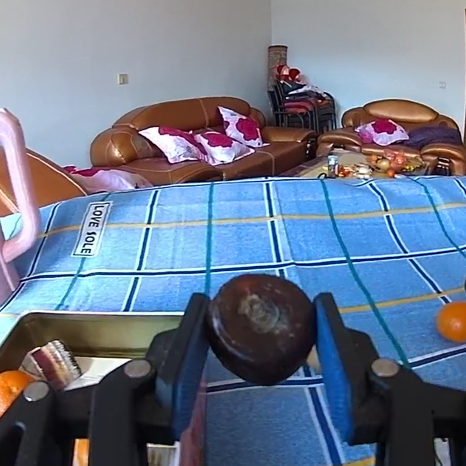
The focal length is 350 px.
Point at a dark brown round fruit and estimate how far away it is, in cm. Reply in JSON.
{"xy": [260, 319], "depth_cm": 10.4}
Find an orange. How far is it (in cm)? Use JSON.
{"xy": [457, 319], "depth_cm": 24.3}
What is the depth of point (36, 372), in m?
0.19
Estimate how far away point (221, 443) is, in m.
0.18
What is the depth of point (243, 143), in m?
2.89
